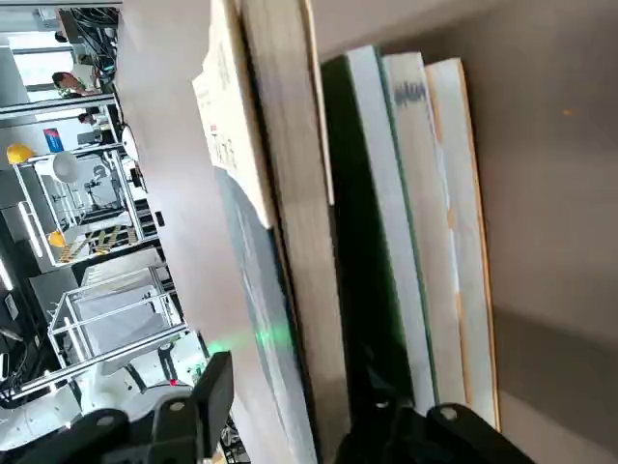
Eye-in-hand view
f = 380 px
### Could you work out the full three-part move from my fingertips to the book at pixel 445,74 in centimeters? Round it. Reply in plain English.
5 cm to the right, 11 cm up and 3 cm back, gripper frame.

